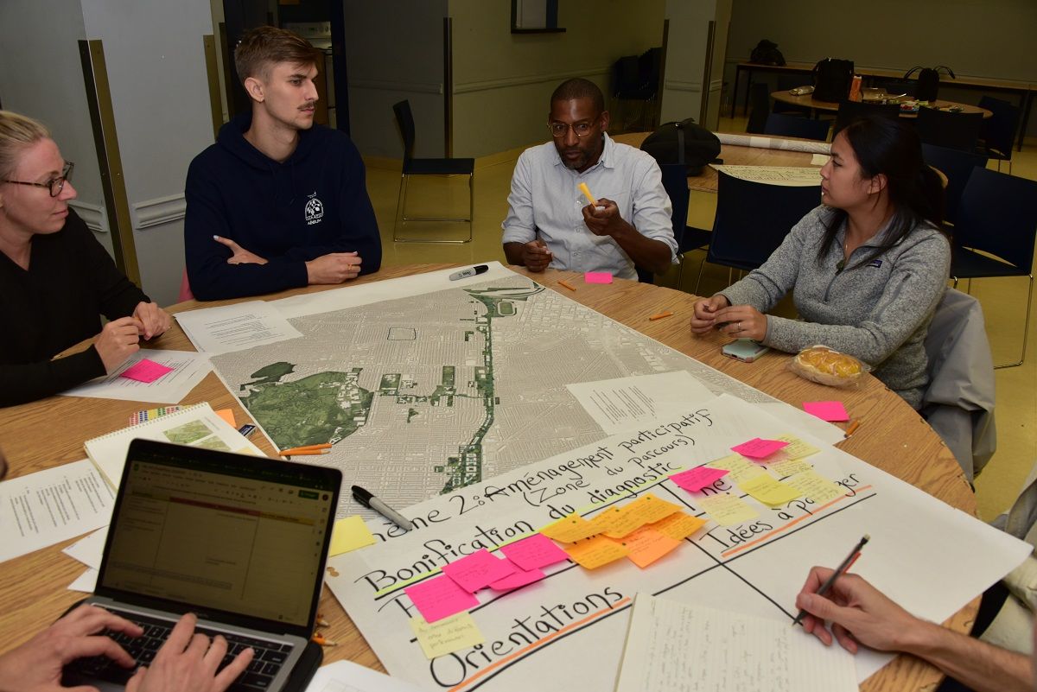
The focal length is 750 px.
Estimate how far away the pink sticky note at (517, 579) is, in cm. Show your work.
Opposite edges: (491, 589), (542, 570)
True size: about 7.8 cm
Apparent size = sqrt((542 - 491)^2 + (589 - 570)^2) = 54 px
Depth = focal length * true size / apparent size = 750 * 7.8 / 54 = 108.3 cm
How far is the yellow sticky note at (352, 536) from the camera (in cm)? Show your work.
Opposite edges: (328, 553), (375, 539)
True size: about 7.6 cm
Apparent size = sqrt((375 - 328)^2 + (553 - 539)^2) = 49 px
Depth = focal length * true size / apparent size = 750 * 7.6 / 49 = 116.3 cm
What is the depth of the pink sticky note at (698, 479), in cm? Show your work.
Opposite edges: (678, 486), (727, 470)
True size: about 9.1 cm
Apparent size = sqrt((727 - 678)^2 + (486 - 470)^2) = 52 px
Depth = focal length * true size / apparent size = 750 * 9.1 / 52 = 131.2 cm
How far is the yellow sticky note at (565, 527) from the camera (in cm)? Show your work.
Opposite edges: (540, 531), (598, 531)
True size: about 9.1 cm
Apparent size = 598 - 540 = 58 px
Depth = focal length * true size / apparent size = 750 * 9.1 / 58 = 117.7 cm
